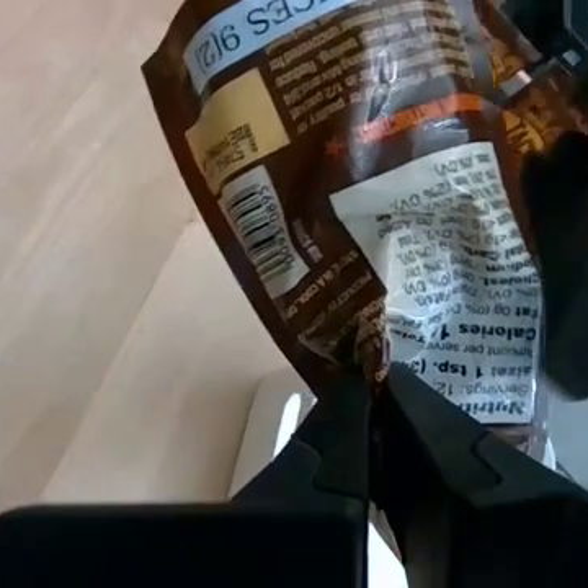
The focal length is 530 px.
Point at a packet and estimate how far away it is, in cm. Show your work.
Location: (334, 124)
Endpoints: (222, 252), (511, 205)
Apparent size = sqrt((511 - 222)**2 + (252 - 205)**2) = 293 px
Actual size ~ 6.0 cm
Distance from the camera = focal length * actual size / apparent size = 530 * 6.0 / 293 = 10.9 cm
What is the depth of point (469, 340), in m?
0.11
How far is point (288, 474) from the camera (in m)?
0.06
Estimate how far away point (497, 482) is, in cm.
6.2
